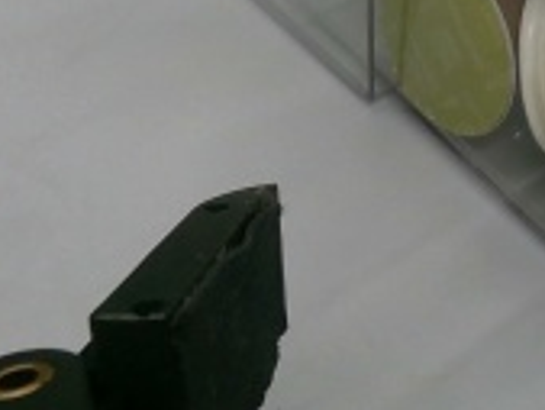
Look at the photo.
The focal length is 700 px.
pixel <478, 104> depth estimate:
0.259 metres.
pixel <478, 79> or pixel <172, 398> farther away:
Pixel <478, 79>.
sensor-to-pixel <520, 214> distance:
0.262 metres.
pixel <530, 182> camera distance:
0.256 metres.
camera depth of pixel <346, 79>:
0.308 metres.
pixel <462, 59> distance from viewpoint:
0.255 metres.
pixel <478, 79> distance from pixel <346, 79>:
0.071 metres.
